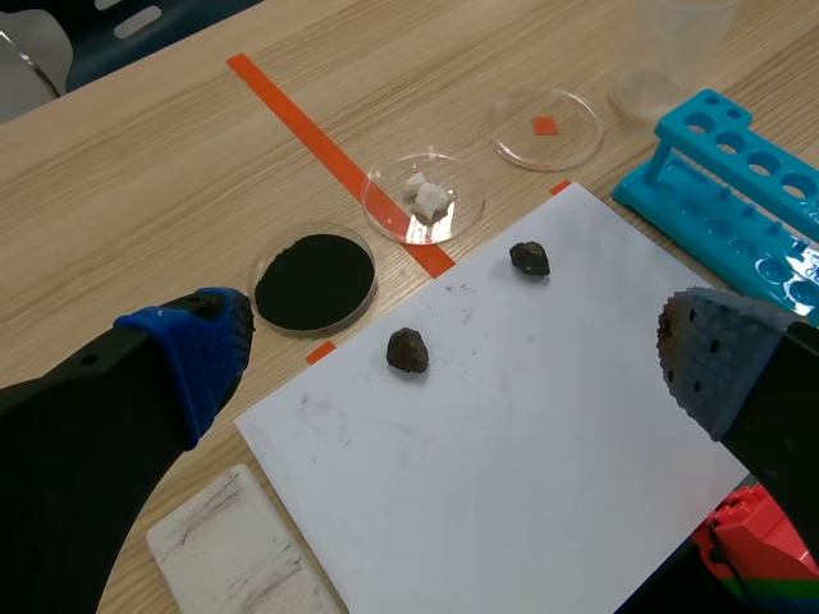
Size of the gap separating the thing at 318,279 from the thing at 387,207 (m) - 0.017 m
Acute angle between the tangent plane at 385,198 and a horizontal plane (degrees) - 1°
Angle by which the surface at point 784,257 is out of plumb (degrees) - 87°
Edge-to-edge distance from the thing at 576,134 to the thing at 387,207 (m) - 0.032 m
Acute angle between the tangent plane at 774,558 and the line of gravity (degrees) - 11°
